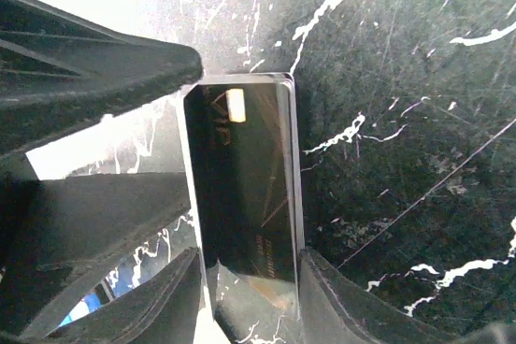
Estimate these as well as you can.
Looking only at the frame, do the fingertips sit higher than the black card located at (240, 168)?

no

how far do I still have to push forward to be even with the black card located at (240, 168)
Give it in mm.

26 millimetres

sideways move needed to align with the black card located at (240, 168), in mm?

left 3 millimetres

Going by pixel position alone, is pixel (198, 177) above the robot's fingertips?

yes

